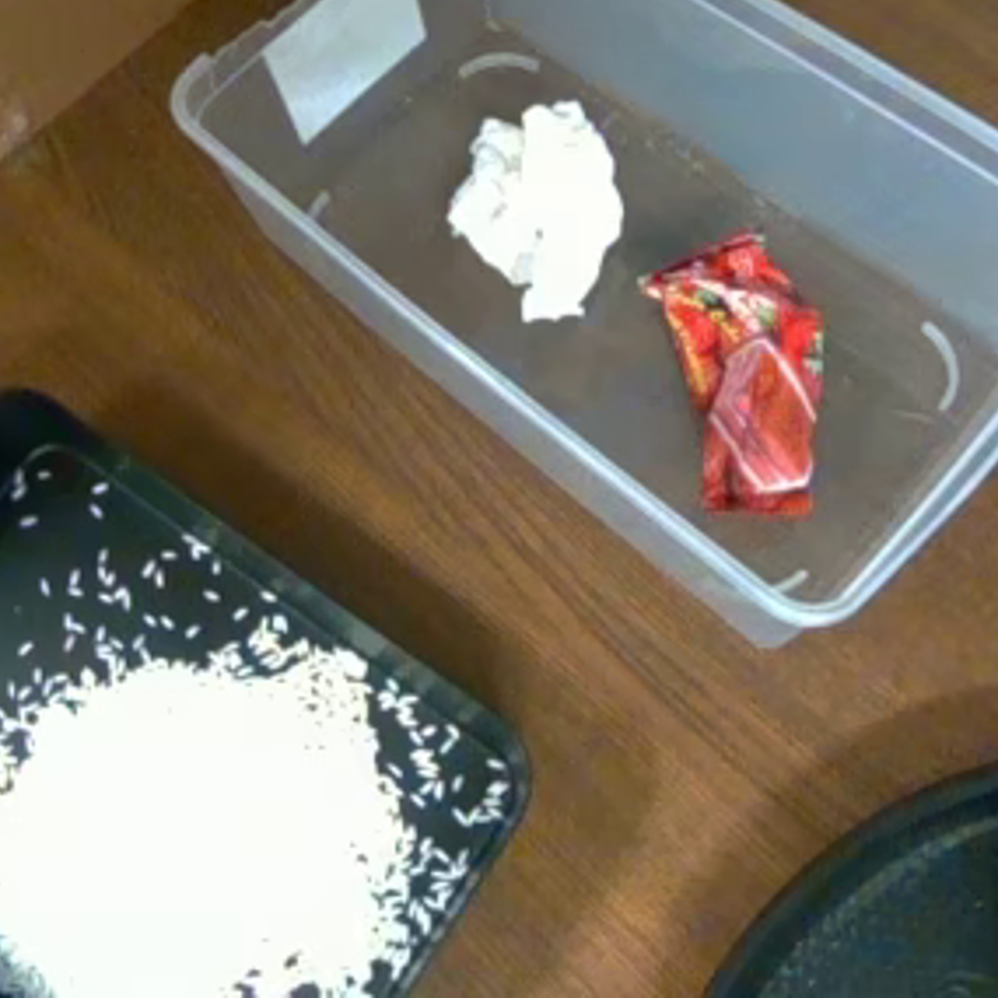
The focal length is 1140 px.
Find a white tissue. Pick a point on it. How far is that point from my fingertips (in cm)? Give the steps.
Where the fingertips would meet: pixel (460, 773), depth ~ 9.5 cm
White tissue: pixel (541, 204), depth ~ 48.3 cm
Ahead = object depth - fingertip depth = 48.3 - 9.5 = 38.8 cm
Right of the fingertips ~ 3.0 cm
Down from the fingertips ~ -10.4 cm
Distance = sqrt(ahead**2 + right**2 + down**2) = sqrt(38.8**2 + 3.0**2 + (-10.4)**2) = 40.3 cm
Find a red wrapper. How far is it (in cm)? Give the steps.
Position in the image: (740, 320)
Edges: (716, 245), (792, 515)
Size in pixels = sqrt((792 - 716)**2 + (515 - 245)**2) = 280 px
Actual size ~ 11.2 cm
Depth = focal length * actual size / size in pixels = 1140 * 11.2 / 280 = 45.6 cm
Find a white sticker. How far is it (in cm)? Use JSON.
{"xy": [362, 29], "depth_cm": 50.7}
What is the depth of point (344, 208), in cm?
52.6
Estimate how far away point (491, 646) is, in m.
0.433
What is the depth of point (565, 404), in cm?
46.9
